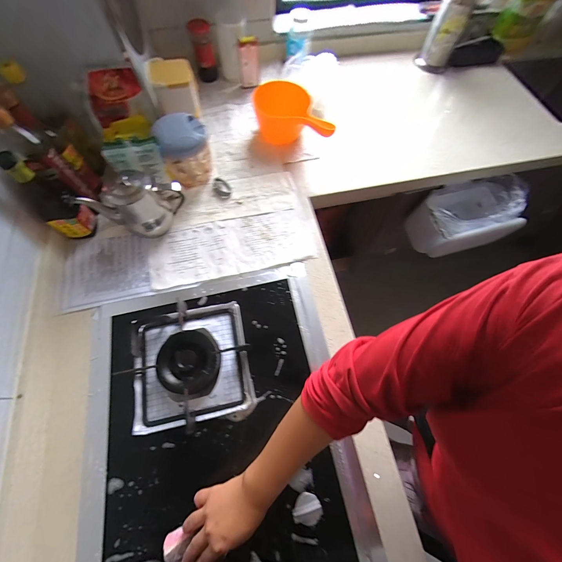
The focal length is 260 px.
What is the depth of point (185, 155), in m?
0.584
